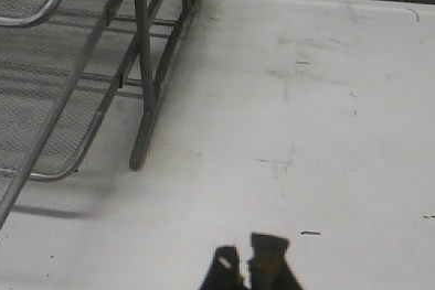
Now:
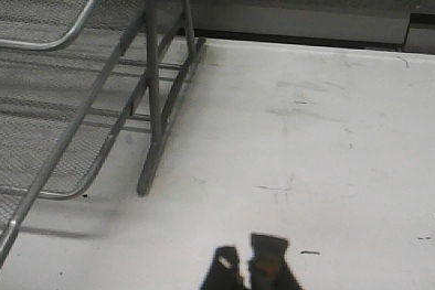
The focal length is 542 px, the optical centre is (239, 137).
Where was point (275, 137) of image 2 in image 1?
[275, 102]
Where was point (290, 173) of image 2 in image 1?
[291, 143]
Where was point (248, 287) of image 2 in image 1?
on the gripper
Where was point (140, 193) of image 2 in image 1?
[133, 167]
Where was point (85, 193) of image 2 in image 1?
[75, 170]
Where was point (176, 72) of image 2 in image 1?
[170, 28]
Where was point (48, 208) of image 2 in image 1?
[36, 186]
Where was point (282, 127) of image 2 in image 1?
[282, 90]
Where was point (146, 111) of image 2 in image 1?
[137, 77]
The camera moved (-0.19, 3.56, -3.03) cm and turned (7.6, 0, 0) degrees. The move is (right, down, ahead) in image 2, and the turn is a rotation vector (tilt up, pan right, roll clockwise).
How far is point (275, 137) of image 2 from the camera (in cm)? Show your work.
Same point in image 1: (275, 102)
Lens distortion: small
Corrected for the turn = (275, 102) rotated by (-7.6, 0, 0) degrees = (275, 174)
Disparity in y = 174 - 137 = 37 px
Pixels from centre = 174 - 137 = 37 px
Depth = (focal length * move down - pixels from centre * move ahead) / disparity = (542 * 3.56 - 37 * (-3.03)) / 37 = (1929.52 - (-112.11)) / 37 = 2041.63 / 37 = 55.2 cm
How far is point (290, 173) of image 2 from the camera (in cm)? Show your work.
Same point in image 1: (291, 143)
Lens distortion: small
Corrected for the turn = (291, 143) rotated by (-7.6, 0, 0) degrees = (292, 215)
Disparity in y = 215 - 173 = 42 px
Pixels from centre = 215 - 137 = 78 px
Depth = (focal length * move down - pixels from centre * move ahead) / disparity = (542 * 3.56 - 78 * (-3.03)) / 42 = (1929.52 - (-236.34)) / 42 = 2165.86 / 42 = 51.6 cm
